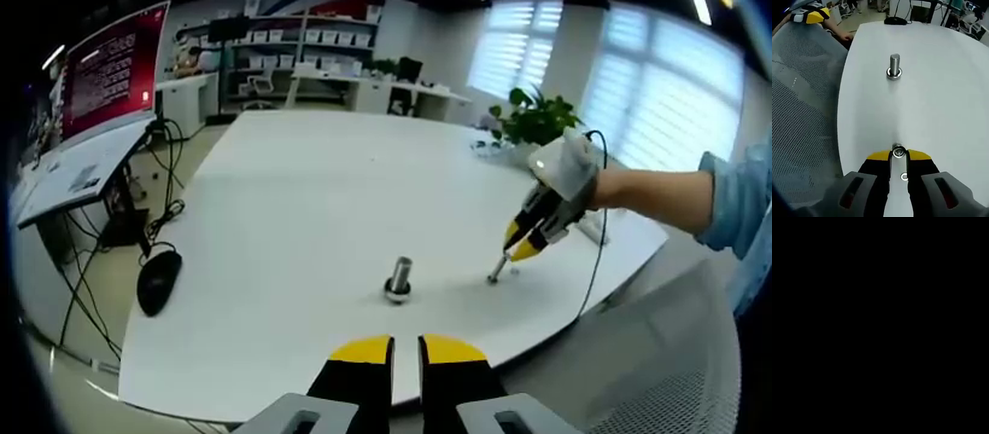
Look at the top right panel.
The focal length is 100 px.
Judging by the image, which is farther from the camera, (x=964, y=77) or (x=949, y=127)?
(x=964, y=77)

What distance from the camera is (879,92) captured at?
0.223m

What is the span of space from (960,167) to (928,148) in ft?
0.376

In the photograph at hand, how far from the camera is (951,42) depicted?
273 millimetres

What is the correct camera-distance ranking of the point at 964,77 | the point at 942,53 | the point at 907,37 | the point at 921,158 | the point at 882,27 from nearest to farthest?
the point at 921,158 → the point at 964,77 → the point at 942,53 → the point at 907,37 → the point at 882,27

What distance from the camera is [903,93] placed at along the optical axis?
0.707 feet

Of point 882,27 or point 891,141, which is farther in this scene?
point 882,27

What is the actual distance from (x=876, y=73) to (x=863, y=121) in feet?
0.409

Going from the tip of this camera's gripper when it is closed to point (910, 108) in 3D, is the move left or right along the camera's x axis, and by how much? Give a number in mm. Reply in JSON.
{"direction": "right", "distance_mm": 37}

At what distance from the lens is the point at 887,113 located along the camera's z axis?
8.11 inches

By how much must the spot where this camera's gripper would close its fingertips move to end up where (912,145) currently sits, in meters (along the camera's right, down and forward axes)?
(0.034, 0.022, 0.055)

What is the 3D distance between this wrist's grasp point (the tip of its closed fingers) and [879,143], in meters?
0.075

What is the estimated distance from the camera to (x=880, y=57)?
25.9cm

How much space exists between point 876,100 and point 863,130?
2.93 inches

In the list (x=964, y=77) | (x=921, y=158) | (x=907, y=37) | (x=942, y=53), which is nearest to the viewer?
(x=921, y=158)

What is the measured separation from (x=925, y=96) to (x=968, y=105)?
144mm

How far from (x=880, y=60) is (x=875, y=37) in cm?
14.8

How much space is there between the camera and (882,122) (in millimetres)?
202

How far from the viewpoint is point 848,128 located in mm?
206

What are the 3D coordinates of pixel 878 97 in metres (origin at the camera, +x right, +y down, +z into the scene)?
(-0.005, -0.024, 0.219)

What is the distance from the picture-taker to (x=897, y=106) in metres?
0.209

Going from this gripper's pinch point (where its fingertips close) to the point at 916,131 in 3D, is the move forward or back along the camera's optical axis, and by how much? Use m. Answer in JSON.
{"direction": "forward", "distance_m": 0.063}

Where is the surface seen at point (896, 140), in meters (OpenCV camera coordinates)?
(0.032, 0.066, 0.187)

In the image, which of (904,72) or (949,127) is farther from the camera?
(904,72)

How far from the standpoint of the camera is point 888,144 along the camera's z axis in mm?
187

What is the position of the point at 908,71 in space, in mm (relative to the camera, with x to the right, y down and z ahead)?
(72, -100, 234)

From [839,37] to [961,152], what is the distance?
1.048 m
